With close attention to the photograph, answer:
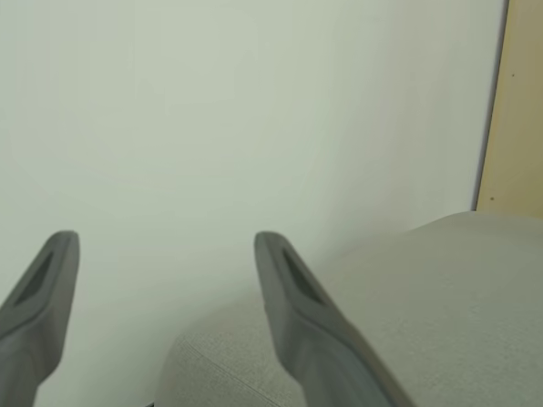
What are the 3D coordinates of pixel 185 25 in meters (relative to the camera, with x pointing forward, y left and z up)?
(0.770, 0.150, 0.314)

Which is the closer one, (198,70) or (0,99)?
(0,99)

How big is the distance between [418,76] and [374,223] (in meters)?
0.468

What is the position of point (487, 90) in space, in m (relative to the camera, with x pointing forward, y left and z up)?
(1.894, -0.820, 0.435)

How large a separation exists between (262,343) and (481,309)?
34.5cm

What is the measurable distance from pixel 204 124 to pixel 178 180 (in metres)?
0.122

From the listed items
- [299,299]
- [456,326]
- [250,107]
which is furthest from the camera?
[250,107]

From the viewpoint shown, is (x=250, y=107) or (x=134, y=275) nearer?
(x=134, y=275)

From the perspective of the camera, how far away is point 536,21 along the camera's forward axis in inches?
60.68

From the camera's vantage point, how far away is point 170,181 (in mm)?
819

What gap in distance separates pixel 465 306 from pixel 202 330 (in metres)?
0.400

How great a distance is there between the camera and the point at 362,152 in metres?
1.298

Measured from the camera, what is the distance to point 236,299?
1029 millimetres

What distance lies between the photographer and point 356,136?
4.135 ft

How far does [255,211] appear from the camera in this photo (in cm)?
101.7

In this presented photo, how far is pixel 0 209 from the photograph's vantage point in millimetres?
589

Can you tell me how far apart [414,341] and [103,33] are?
630 mm

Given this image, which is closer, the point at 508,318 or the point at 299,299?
the point at 299,299

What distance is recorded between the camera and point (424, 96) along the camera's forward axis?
1503mm

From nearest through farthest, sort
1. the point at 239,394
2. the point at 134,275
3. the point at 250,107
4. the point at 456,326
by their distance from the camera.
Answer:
the point at 239,394 < the point at 456,326 < the point at 134,275 < the point at 250,107

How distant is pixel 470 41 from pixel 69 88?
4.878ft

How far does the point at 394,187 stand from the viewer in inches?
58.57

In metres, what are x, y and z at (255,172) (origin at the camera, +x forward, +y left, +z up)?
(0.991, 0.036, 0.069)
